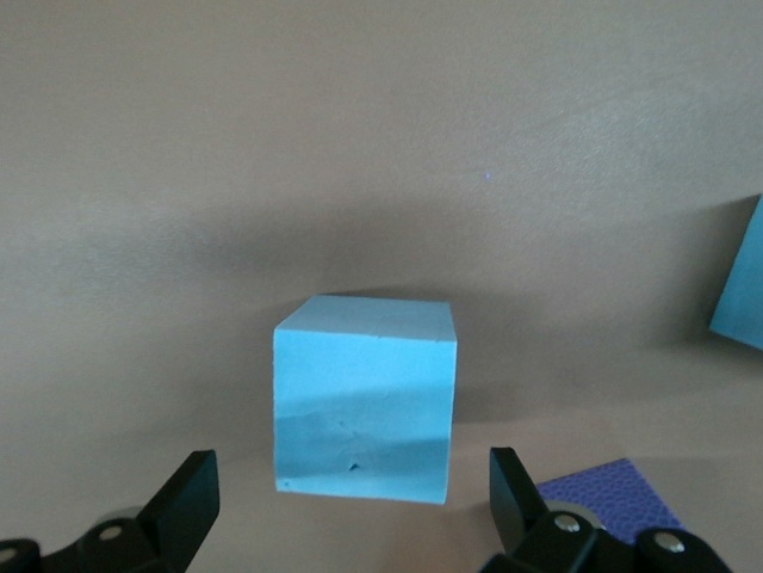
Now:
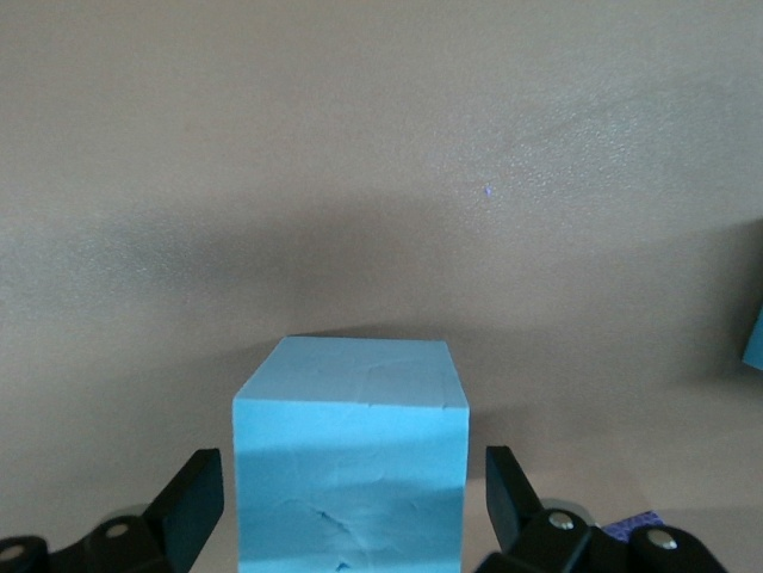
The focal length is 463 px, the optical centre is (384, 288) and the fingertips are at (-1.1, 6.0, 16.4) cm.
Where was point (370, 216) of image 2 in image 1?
[387, 196]
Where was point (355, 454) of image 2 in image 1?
[367, 376]
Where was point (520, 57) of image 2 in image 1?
[516, 63]
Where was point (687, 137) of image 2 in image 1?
[661, 132]
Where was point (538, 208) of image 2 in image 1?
[530, 191]
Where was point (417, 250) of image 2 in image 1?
[427, 225]
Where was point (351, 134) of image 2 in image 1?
[373, 127]
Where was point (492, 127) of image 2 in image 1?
[492, 121]
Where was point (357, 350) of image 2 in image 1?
[373, 305]
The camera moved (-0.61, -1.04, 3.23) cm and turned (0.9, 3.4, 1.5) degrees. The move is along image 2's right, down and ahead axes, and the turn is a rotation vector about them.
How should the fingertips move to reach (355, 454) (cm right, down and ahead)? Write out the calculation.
Match in image 1: (367, 376)
Lens distortion: small
Without the rotation = (367, 376) rotated by (-0.9, -3.4, -1.5) degrees = (342, 385)
Parallax in y = 385 - 454 = -69 px
Pixels from centre = 385 - 288 = 97 px
Depth = (focal length × move down - pixels from centre × move ahead) / parallax = (463 × (-1.04) - 97 × 3.23) / (-69) = (-481.52 - 313.31) / (-69) = -794.83 / (-69) = 11.5 cm
Right of the camera = (x - centre x) × depth / focal length = (355 - 384) × 11.5 / 463 = -0.7 cm
Down from the camera = (y - centre y) × depth / focal length = (454 - 288) × 11.5 / 463 = 4.1 cm
From the fingertips = (right, down, depth) - fingertips = (-0.7, 4.1, 11.5) - (-1.1, 6.0, 16.4) = (0.4, -1.9, -4.9) cm
Is that point where the fingertips would close? no
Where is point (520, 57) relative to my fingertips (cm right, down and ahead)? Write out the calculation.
Match in image 1: (516, 63)
Lens distortion: small
Without the rotation = (516, 63) rotated by (-0.9, -3.4, -1.5) degrees = (480, 72)
Parallax in x = 480 - 520 = -40 px
Pixels from centre = 480 - 384 = 96 px
Depth = (focal length × move right - pixels from centre × move ahead) / parallax = (463 × (-0.61) - 96 × 3.23) / (-40) = (-282.43 - 310.08) / (-40) = -592.51 / (-40) = 14.8 cm
Right of the camera = (x - centre x) × depth / focal length = (520 - 384) × 14.8 / 463 = 4.3 cm
Down from the camera = (y - centre y) × depth / focal length = (57 - 288) × 14.8 / 463 = -7.4 cm
From the fingertips = (right, down, depth) - fingertips = (4.3, -7.4, 14.8) - (-1.1, 6.0, 16.4) = (5.4, -13.4, -1.6) cm
Is that point where the fingertips would close? no
